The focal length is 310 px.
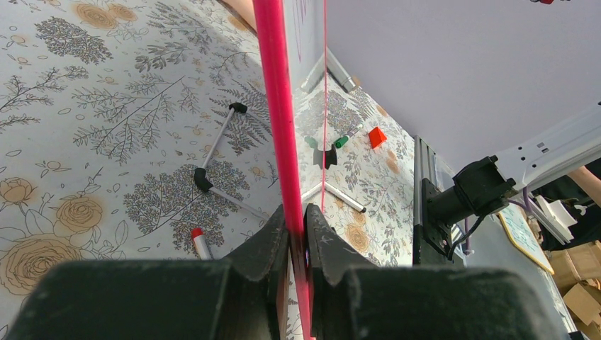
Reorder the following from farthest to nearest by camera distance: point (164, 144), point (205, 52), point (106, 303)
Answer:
point (205, 52)
point (164, 144)
point (106, 303)

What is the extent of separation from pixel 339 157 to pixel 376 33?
42.5 centimetres

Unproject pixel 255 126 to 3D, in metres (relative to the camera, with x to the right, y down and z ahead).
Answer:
(-0.062, -0.063, 0.409)

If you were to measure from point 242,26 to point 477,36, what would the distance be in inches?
21.18

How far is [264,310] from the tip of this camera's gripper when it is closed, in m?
0.098

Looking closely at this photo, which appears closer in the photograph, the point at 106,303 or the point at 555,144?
the point at 106,303

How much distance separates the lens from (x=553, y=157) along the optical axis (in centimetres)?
45.1

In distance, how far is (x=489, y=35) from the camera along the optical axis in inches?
27.29

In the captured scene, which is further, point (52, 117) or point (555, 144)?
point (555, 144)

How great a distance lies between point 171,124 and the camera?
321 millimetres

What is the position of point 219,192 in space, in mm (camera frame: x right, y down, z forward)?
(-83, 19, 307)

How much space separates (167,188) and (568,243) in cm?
171.0

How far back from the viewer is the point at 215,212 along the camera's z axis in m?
0.293

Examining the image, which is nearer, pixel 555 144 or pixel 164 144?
pixel 164 144

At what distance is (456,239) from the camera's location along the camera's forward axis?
603 mm

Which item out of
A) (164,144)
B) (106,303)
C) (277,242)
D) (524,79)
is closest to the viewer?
(106,303)

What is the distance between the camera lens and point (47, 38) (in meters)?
0.285

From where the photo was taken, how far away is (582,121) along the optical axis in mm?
437

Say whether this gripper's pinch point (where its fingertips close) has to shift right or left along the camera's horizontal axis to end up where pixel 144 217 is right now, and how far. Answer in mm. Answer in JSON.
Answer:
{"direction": "left", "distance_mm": 126}

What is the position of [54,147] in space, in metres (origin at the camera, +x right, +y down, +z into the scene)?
(-0.192, -0.020, 0.233)

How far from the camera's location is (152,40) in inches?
14.88

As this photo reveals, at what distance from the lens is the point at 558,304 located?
0.775 meters

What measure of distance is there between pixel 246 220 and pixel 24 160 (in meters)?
0.181

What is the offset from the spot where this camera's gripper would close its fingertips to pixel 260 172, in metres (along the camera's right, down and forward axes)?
(-0.047, -0.020, 0.215)

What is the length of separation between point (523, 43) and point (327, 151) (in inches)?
22.25

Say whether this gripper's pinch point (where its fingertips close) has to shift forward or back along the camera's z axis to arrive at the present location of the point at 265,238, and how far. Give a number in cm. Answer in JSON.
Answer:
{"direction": "back", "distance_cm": 5.1}

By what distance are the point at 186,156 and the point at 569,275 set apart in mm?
3263
